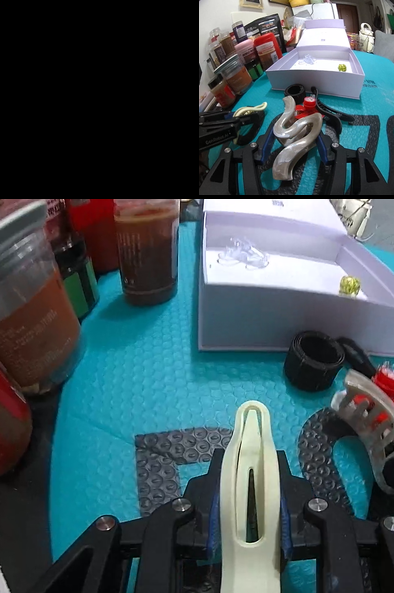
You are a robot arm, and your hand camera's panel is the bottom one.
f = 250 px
<question>Looking at this photo, what's the depth of the point at <58, 522>? No need to be exact.</question>
<answer>12 centimetres</answer>
<question>how far away is the point at <285, 481> from the camera in this shot
No need to be exact.</question>
<answer>9 centimetres</answer>
<question>Does the point at <125, 394> fall at a range of less than 30 centimetres from the camera? True or false?</question>
<answer>True</answer>
<question>What's the range from the camera to the point at <113, 377>? No need to be exact.</question>
<answer>18 centimetres</answer>
<question>Which is further off, the point at <329, 461> or the point at <221, 309>?</question>
<answer>The point at <221, 309></answer>
